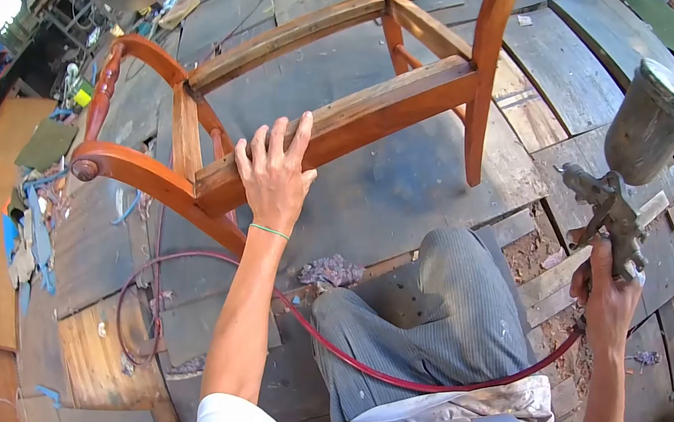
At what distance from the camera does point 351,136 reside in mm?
445

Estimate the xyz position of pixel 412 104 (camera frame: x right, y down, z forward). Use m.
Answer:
(0.110, -0.154, 0.435)

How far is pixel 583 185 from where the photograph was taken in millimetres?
248

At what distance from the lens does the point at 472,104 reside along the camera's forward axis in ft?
1.629

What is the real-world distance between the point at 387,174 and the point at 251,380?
65.9 cm

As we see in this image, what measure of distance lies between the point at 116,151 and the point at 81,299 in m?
1.177

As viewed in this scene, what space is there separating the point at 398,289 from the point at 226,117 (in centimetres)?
82.5

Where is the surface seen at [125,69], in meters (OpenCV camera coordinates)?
(-1.448, -0.956, 1.643)

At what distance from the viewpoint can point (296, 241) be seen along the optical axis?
840 mm

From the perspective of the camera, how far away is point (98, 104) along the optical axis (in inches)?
13.48

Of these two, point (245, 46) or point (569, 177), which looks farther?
point (245, 46)

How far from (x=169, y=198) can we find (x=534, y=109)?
3.395 feet

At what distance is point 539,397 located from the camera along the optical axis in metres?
0.362

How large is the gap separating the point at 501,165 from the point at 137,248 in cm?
123.0

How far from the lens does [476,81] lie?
0.440 meters

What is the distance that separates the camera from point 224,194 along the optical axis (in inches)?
17.02

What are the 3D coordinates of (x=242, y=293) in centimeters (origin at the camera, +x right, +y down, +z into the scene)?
(-11.4, 9.9, 36.2)

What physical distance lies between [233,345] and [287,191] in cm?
20.4

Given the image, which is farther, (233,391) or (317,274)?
(317,274)

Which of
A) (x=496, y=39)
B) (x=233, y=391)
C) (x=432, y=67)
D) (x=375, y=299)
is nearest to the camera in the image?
(x=233, y=391)

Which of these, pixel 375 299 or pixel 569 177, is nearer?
pixel 569 177

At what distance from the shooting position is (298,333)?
749 millimetres

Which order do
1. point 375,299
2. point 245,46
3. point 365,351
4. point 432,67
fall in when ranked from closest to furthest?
point 432,67 < point 365,351 < point 245,46 < point 375,299
